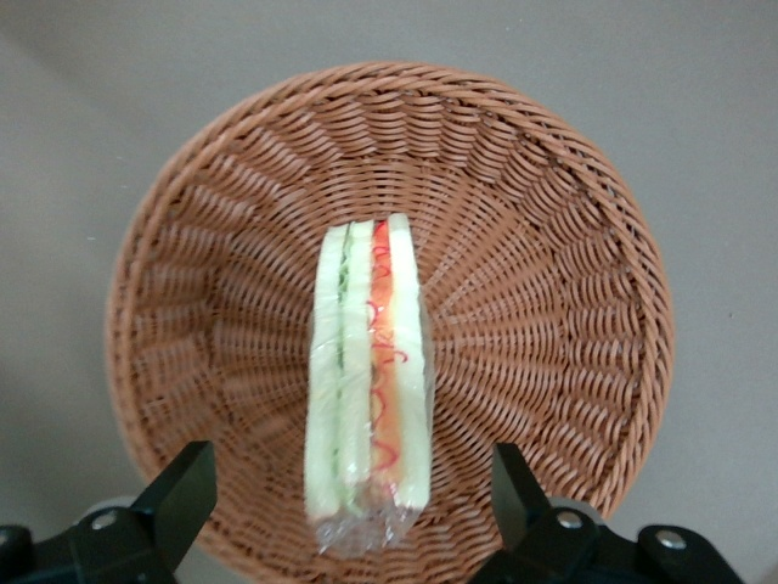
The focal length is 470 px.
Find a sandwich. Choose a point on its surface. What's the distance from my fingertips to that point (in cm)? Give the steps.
Where the fingertips would meet: at (357, 449), depth ≈ 16.3 cm
Sandwich: at (367, 385), depth ≈ 19.2 cm
Ahead = object depth - fingertip depth = 19.2 - 16.3 = 2.9 cm
Right of the fingertips ≈ 0.2 cm
Down from the fingertips ≈ -1.7 cm
Distance = √(ahead² + right² + down²) = √(2.9² + 0.2² + (-1.7)²) = 3.4 cm
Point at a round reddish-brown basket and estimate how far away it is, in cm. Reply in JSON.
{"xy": [547, 280], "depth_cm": 27.7}
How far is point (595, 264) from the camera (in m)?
0.255
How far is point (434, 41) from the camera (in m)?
0.278
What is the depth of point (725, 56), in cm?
28.0
